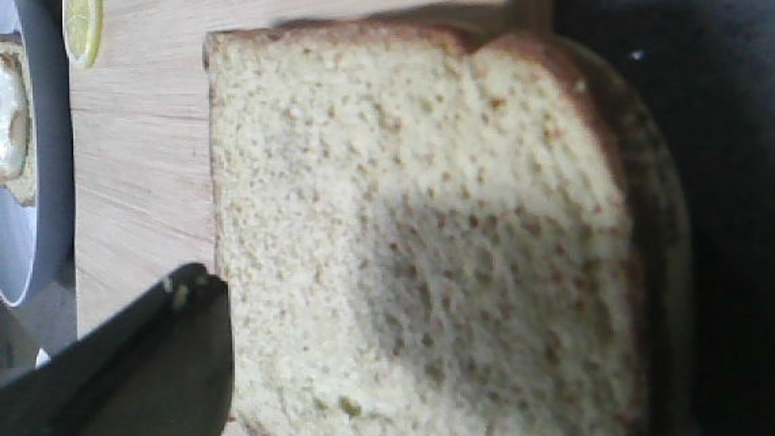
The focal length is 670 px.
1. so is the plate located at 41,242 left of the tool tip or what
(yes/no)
yes
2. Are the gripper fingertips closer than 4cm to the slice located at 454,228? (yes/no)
yes
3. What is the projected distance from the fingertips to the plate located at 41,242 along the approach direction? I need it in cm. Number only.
26
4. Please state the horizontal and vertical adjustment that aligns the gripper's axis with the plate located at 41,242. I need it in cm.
left: 24 / down: 14
